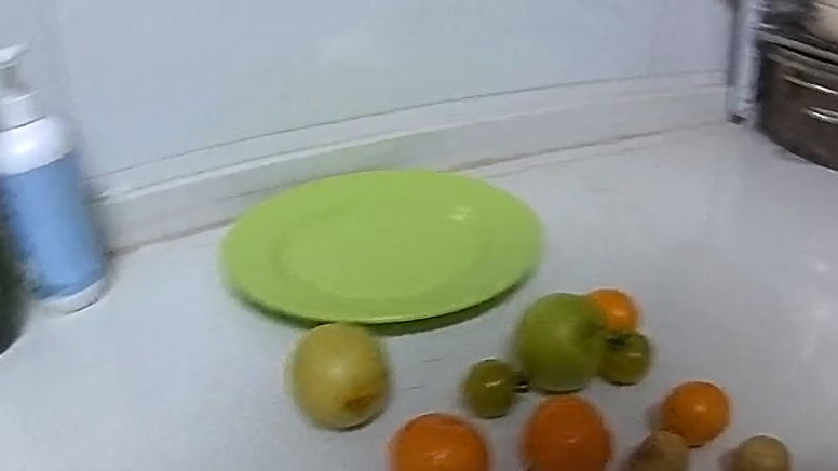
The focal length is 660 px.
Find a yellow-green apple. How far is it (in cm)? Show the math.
Pixel: (341, 375)
Edges: (339, 323), (339, 431)
Apparent size = 431 - 323 = 108 px
Physical size ≈ 5.1 cm
Depth = focal length · physical size / apparent size = 660 · 5.1 / 108 = 31.2 cm
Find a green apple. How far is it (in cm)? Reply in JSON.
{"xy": [561, 342], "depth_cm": 30.9}
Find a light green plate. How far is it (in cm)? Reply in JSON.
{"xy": [377, 245], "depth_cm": 46.7}
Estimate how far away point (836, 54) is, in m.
0.526
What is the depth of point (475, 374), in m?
0.317
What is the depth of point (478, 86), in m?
0.576
